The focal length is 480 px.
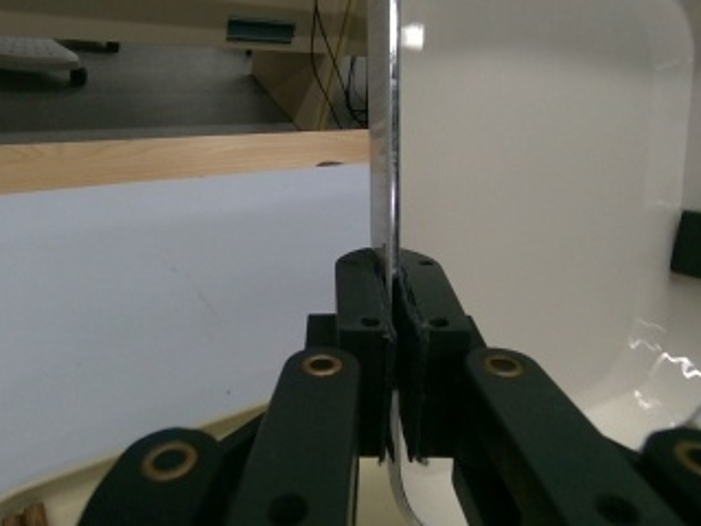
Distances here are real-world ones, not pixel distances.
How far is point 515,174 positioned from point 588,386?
82 millimetres

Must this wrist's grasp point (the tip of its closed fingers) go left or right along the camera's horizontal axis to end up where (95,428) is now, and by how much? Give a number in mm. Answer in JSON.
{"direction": "left", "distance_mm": 123}

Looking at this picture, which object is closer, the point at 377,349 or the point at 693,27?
the point at 377,349

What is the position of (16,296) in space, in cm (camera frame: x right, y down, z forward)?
(-18.1, 1.8, 24.9)

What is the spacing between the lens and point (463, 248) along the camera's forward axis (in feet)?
0.435

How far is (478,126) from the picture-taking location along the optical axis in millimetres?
134

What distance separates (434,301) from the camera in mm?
80

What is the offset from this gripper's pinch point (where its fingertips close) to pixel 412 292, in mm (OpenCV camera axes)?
(4, -1, -30)

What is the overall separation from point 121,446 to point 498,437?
7.99 inches

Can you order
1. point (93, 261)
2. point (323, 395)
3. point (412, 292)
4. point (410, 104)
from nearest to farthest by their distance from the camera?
point (323, 395), point (412, 292), point (410, 104), point (93, 261)

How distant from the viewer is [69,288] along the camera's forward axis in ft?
0.863

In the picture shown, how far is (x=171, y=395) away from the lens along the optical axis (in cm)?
23.3

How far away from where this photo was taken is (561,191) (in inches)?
6.00

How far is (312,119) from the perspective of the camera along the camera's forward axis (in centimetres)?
173.7

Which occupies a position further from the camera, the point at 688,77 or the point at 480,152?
the point at 688,77

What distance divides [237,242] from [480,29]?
0.770 ft

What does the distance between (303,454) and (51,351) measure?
23.2cm

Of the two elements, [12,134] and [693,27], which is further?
[12,134]

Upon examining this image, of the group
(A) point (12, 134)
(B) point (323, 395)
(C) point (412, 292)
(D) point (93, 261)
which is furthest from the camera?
(A) point (12, 134)

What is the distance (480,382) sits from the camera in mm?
64

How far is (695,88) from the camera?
166 mm

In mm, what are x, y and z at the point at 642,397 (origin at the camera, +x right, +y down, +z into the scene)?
(105, 48, 173)

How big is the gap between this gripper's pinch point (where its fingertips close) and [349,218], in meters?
0.276

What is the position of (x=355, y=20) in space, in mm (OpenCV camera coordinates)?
(17, -773, 1507)

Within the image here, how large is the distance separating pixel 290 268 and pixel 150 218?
10.4cm

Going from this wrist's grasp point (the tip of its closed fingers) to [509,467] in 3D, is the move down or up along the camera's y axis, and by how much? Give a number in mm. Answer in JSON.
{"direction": "down", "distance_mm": 17}
